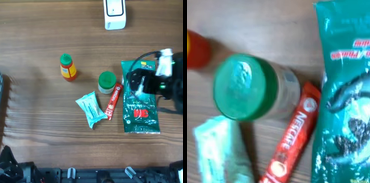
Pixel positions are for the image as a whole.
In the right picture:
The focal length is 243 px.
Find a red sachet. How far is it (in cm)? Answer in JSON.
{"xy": [289, 142], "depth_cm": 27.3}
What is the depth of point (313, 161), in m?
0.233
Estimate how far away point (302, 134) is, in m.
0.270
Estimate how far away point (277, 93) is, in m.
0.237
